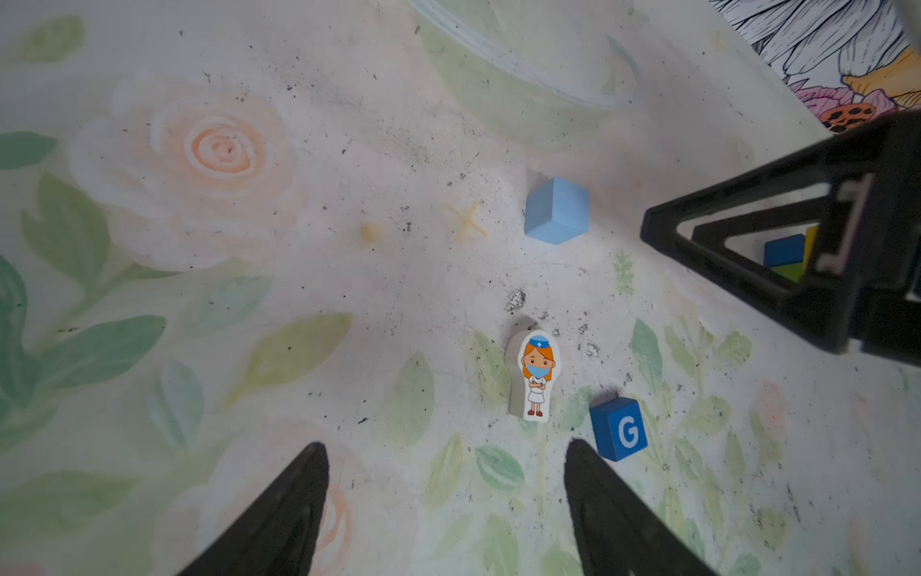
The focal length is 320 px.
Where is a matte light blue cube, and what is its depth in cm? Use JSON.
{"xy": [558, 202], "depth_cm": 20.6}
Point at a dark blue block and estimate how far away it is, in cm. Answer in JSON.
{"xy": [785, 250], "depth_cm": 32.8}
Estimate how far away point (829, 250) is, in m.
0.10
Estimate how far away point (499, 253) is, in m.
0.22
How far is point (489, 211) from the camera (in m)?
0.22
